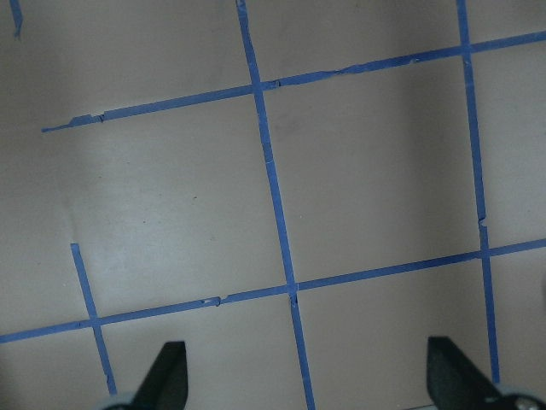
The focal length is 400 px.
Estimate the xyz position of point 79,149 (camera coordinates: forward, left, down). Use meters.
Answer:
(0.457, 0.225, -0.064)

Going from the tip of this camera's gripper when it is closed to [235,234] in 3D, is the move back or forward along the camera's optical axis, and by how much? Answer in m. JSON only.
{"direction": "forward", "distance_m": 0.316}

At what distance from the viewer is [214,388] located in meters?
0.509

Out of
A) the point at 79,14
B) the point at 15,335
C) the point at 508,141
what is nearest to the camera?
the point at 79,14

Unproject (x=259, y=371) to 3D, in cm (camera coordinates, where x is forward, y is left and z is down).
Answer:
(50.6, 1.9, 21.3)

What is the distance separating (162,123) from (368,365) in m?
0.391

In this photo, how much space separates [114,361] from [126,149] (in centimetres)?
26.8

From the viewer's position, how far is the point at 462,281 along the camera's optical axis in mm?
490

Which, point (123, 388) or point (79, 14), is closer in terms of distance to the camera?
point (79, 14)

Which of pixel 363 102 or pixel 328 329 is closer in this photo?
pixel 363 102

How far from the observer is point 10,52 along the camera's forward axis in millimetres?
439

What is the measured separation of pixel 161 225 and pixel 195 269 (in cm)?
6.7

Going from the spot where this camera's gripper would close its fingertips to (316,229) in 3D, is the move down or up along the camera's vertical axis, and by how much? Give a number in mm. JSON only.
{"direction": "up", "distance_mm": 28}

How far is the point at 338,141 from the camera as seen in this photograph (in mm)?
460

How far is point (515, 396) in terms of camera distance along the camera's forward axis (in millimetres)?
104

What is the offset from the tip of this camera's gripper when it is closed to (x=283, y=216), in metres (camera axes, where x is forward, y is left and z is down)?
(0.314, 0.001, -0.044)

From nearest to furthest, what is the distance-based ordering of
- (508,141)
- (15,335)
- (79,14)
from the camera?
(79,14) → (508,141) → (15,335)

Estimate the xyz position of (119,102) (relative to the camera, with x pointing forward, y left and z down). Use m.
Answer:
(0.450, 0.176, -0.117)

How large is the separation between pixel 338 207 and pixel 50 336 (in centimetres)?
39.1

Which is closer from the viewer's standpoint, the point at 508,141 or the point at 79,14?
the point at 79,14

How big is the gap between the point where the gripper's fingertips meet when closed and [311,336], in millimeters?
357

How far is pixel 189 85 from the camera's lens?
1.469ft

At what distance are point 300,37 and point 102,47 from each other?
0.220m

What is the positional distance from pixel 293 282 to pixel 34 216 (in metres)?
0.319

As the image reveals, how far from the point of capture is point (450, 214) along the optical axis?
0.476 m

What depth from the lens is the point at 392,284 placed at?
49.0 centimetres

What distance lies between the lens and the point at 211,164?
0.462 metres
